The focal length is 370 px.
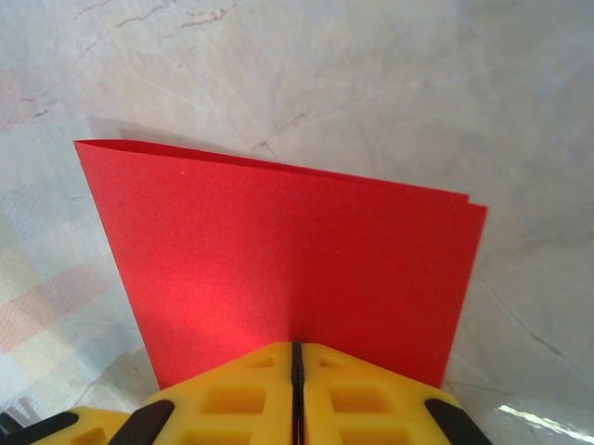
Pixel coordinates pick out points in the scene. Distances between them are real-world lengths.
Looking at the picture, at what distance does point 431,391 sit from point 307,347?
0.029 metres

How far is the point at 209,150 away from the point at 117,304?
0.292ft

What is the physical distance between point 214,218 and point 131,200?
0.093ft

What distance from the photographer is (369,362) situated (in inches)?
3.15

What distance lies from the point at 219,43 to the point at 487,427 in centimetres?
9.1

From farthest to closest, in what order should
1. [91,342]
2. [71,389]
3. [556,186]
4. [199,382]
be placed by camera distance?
[71,389], [91,342], [199,382], [556,186]

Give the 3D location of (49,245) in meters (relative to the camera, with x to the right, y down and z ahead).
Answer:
(-0.099, 0.009, 0.147)

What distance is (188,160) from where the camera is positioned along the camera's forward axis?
80 millimetres

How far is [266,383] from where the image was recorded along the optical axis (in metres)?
0.069

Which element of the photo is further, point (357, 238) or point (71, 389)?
point (71, 389)

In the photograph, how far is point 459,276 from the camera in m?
0.061

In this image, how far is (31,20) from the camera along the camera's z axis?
91 mm

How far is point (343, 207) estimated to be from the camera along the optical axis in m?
0.066

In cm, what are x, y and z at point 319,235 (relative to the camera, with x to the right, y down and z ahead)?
(0.5, 0.2, 7.1)

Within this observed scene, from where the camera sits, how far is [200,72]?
0.234 feet

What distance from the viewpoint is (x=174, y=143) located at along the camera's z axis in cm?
8.4

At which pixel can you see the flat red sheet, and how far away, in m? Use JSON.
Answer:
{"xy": [278, 259], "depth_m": 0.079}

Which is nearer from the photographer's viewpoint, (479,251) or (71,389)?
(479,251)
